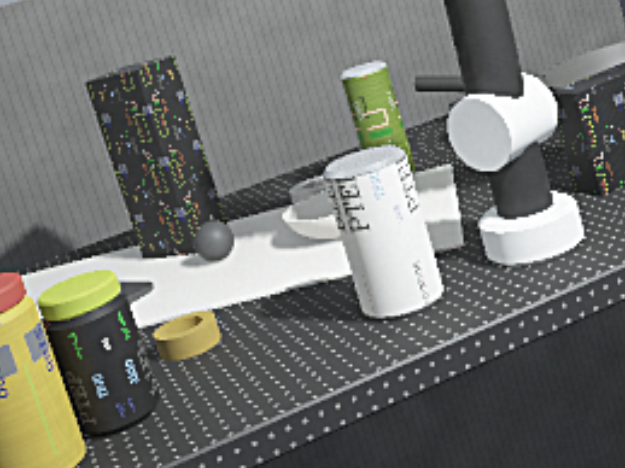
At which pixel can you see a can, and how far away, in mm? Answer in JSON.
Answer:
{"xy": [375, 109], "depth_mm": 1184}

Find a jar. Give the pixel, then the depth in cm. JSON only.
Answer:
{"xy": [8, 384], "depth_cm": 71.3}

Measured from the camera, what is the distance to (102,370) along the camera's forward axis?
0.774 metres

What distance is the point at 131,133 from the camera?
1.155 metres

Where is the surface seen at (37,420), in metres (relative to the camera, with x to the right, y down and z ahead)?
(-0.177, 0.119, 0.725)

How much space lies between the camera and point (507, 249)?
2.831 feet

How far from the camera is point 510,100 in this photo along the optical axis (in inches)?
32.90

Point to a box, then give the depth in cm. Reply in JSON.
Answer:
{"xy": [155, 155], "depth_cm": 115.0}

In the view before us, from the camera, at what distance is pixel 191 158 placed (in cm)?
118.4

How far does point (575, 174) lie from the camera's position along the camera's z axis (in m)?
0.991

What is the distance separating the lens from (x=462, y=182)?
1.150m

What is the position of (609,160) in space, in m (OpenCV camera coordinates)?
(0.268, -0.066, 0.967)

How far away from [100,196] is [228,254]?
1.727 feet

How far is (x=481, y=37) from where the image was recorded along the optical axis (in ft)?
2.696
